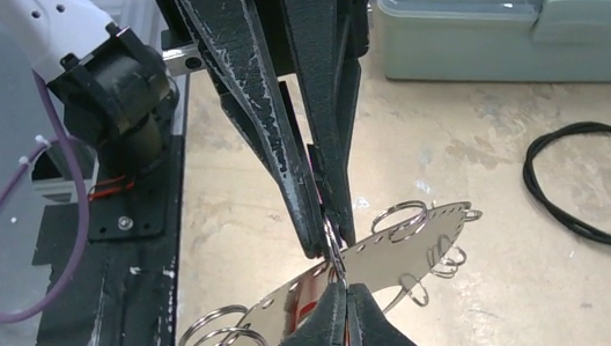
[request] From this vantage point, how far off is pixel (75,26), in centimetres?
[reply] 42 centimetres
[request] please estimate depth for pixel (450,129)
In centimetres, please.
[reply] 57 centimetres
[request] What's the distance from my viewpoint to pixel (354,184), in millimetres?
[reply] 528 millimetres
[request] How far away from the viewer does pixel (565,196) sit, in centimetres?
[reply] 51 centimetres
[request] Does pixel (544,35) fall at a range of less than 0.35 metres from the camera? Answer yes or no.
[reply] no
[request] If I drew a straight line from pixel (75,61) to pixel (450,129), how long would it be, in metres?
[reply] 0.38 metres
